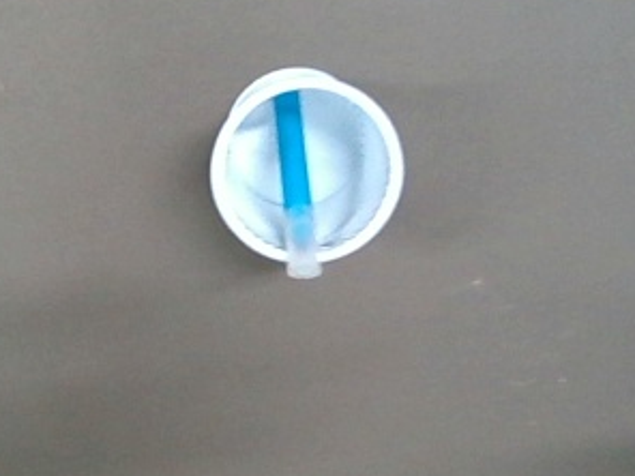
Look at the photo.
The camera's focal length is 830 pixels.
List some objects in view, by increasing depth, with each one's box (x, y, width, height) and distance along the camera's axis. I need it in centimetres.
1. blue marker: [275, 92, 47, 187], 40.2 cm
2. white plastic object: [210, 69, 193, 195], 48.6 cm

